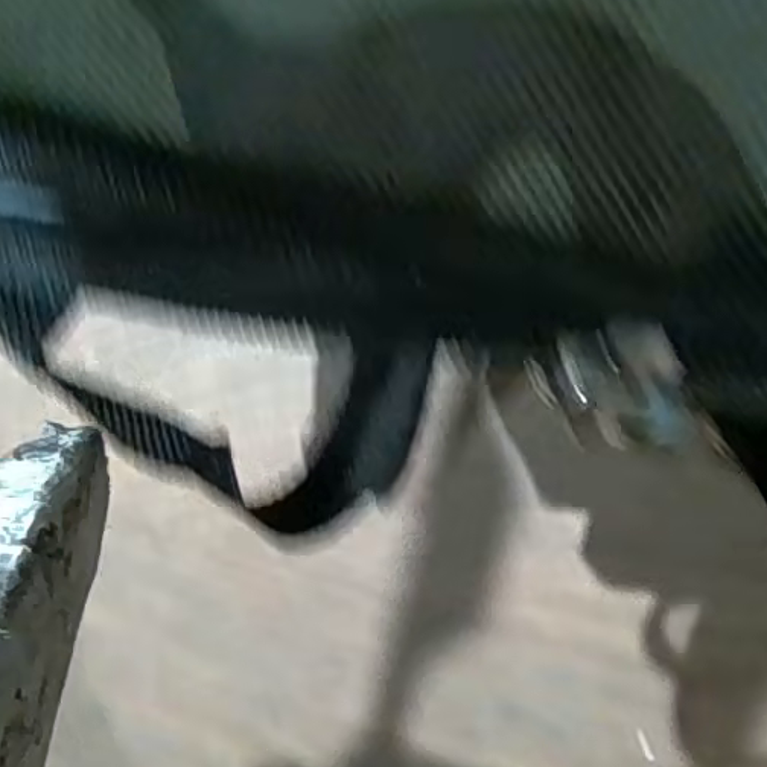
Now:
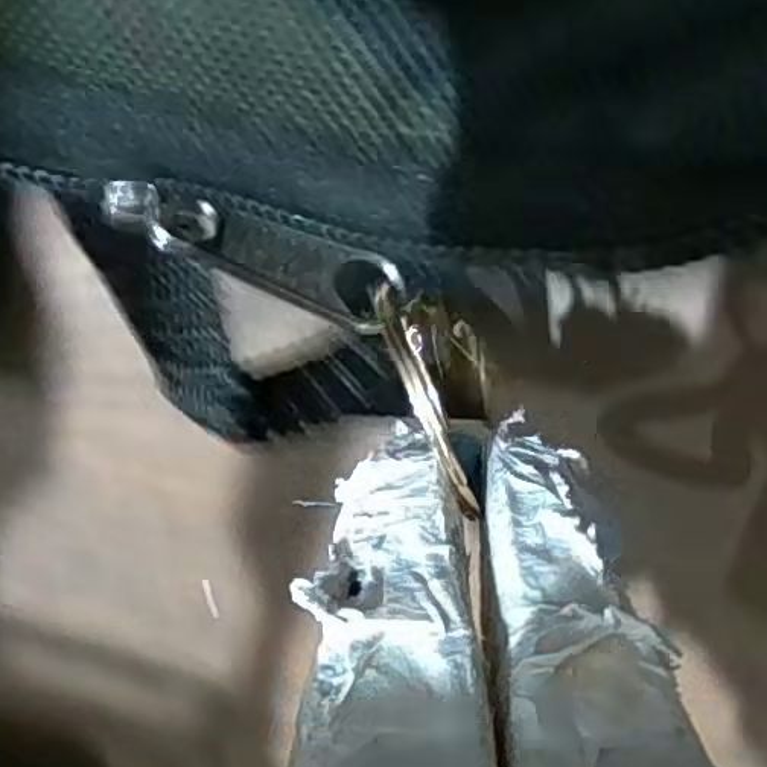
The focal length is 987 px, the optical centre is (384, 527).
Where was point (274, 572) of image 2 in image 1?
[717, 726]
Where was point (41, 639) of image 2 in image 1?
out of view
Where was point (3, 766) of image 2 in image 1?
out of view
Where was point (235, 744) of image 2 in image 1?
out of view
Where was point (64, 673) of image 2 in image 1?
out of view
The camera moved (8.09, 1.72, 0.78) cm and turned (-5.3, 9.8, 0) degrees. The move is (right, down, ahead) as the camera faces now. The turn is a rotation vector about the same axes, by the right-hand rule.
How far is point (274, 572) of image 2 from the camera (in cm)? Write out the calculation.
Same point in image 1: (717, 726)
Lens distortion: small
Without the rotation = (717, 726) rotated by (5.3, -9.8, 0) degrees = (534, 626)
Disparity in x = 534 - 274 = 260 px
Pixels from centre = 534 - 384 = 150 px
Depth = (focal length * move right - pixels from centre * move ahead) / disparity = (987 * 8.09 - 150 * 0.78) / 260 = (7984.83 - 117) / 260 = 7867.83 / 260 = 30.3 cm
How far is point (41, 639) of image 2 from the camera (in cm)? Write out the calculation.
Same point in image 1: out of view, so can't triangulate
Estimated depth ~ 33.2 cm
